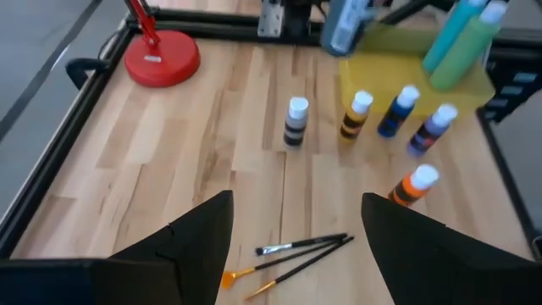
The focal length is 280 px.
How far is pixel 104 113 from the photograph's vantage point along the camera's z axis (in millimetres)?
494

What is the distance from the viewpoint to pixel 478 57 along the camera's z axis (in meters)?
0.478

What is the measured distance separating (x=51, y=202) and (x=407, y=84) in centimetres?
66.4

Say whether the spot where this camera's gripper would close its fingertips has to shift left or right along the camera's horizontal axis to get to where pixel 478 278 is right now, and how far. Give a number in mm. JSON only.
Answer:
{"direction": "right", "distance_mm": 30}

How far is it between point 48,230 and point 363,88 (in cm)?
57.9

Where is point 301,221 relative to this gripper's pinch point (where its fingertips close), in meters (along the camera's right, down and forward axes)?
(0.032, 0.079, 0.296)

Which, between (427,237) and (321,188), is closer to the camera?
(427,237)

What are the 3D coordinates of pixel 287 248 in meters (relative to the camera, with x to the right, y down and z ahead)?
(0.020, 0.130, 0.382)

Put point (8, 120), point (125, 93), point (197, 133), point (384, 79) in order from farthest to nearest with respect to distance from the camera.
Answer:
point (8, 120) → point (384, 79) → point (125, 93) → point (197, 133)

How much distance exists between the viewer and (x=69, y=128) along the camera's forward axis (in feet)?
1.492

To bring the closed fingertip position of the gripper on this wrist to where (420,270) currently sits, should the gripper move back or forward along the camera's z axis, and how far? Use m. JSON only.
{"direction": "back", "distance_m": 0.038}

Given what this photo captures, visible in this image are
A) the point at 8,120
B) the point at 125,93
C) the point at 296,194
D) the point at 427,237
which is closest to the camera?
the point at 427,237

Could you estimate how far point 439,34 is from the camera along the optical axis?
0.533 meters

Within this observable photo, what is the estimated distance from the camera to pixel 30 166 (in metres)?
1.354

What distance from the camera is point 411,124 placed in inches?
20.03

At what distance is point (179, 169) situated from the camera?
0.442 m

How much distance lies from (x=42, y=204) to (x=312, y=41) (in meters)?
0.573

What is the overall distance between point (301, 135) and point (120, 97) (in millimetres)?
351

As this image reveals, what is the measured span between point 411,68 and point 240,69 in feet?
1.195

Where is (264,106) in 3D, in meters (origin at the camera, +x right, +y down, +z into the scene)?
(-0.017, -0.092, 0.518)

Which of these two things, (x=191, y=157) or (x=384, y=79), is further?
(x=384, y=79)

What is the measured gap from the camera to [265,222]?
402 millimetres

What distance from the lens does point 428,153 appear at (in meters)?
0.476

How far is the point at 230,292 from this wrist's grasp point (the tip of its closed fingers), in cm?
29.8

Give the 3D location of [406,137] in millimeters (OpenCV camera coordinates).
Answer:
(239, -31, 492)

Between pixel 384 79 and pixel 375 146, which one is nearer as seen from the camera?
pixel 375 146

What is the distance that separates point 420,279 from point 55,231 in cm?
47.2
